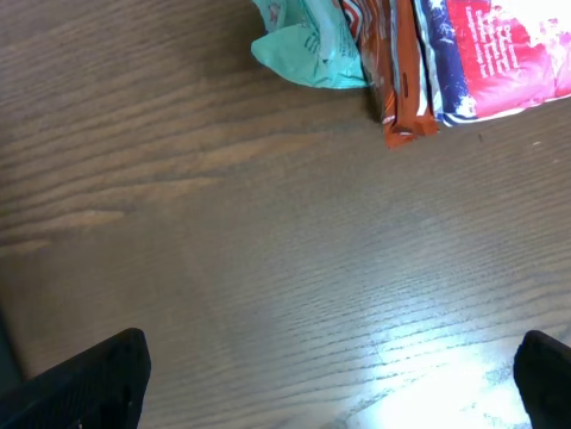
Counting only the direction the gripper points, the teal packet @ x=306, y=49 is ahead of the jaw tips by 0.17 m.
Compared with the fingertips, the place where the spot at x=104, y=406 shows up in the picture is lower.
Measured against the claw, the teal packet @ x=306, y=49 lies left.
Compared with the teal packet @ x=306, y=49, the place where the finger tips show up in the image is lower.
